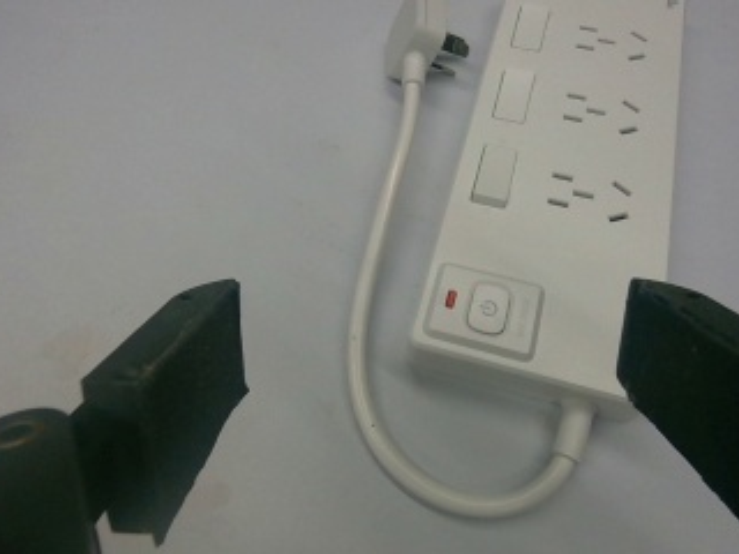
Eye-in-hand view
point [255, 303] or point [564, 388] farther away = Point [255, 303]
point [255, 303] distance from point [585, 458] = 140 mm
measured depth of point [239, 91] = 261 mm
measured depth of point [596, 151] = 202 mm
